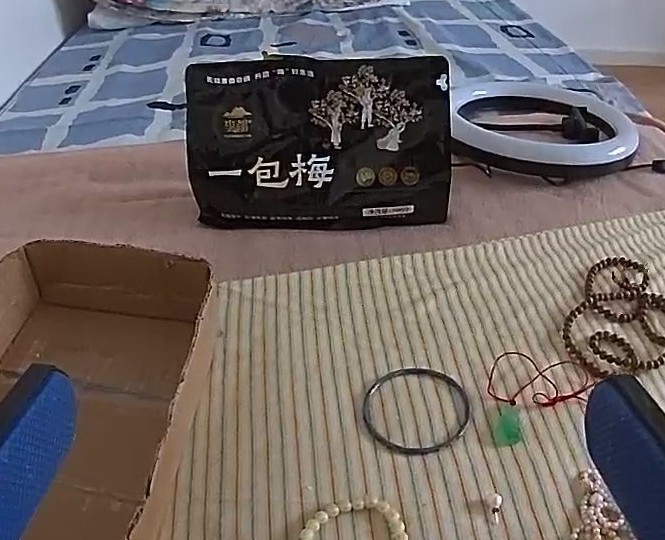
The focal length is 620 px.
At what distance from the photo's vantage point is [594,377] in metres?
0.411

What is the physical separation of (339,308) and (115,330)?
0.569 feet

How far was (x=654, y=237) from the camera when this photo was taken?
0.535m

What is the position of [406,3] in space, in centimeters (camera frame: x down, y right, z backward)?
(-58.6, 16.6, -126.9)

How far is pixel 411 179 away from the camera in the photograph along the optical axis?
0.544 metres

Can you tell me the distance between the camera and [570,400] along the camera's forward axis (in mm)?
397

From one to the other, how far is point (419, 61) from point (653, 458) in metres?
0.475

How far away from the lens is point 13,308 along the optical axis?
43.5 cm

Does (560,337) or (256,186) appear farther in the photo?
(256,186)

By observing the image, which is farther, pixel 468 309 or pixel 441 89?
pixel 441 89

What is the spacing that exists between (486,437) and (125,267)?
28.3 centimetres

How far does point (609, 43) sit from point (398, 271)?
1718 mm

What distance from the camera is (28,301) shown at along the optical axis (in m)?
0.453

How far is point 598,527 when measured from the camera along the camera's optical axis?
31.7 centimetres

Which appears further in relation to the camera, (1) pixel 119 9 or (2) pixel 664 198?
(1) pixel 119 9

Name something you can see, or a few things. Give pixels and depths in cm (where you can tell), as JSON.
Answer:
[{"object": "dark bangle", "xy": [416, 412]}, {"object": "cardboard box", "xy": [90, 393], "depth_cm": 40.0}, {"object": "pink pearl strand", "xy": [595, 530]}, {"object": "red cord", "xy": [544, 397]}]

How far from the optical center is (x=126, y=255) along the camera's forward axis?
0.439 meters

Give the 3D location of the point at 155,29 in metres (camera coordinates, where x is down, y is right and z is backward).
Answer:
(-0.484, -0.362, -1.152)
